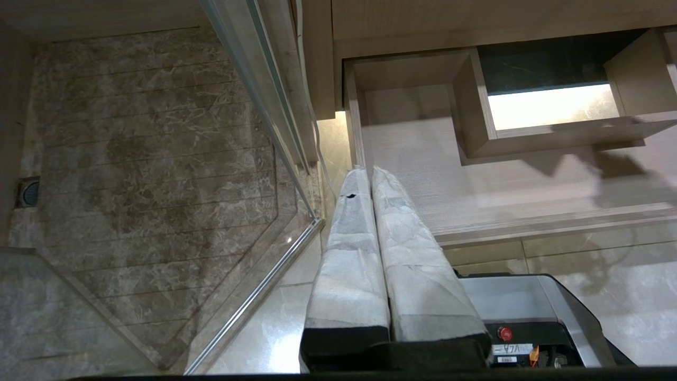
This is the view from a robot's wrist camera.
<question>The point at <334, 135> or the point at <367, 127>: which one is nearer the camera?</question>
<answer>the point at <367, 127></answer>
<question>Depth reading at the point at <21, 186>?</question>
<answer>105.8 centimeters</answer>
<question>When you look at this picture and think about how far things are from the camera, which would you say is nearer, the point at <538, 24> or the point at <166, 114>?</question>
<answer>the point at <538, 24></answer>
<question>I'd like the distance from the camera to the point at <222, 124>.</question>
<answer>107.8 centimeters</answer>
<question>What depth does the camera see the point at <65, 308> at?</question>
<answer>95.2 centimeters</answer>
